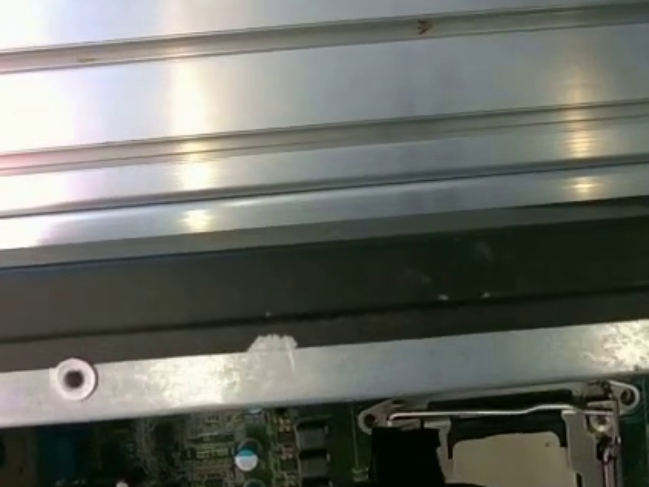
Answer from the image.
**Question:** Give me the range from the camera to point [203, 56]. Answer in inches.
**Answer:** 9.6 in, roughly.

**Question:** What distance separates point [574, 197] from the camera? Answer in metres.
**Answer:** It's about 0.243 m away.

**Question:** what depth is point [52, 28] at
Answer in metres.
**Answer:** Looks like 0.242 m.

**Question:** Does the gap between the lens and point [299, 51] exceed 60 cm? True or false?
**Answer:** false

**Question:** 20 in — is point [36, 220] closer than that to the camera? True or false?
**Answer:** true

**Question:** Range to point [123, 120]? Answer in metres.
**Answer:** The camera is 0.247 m from point [123, 120].

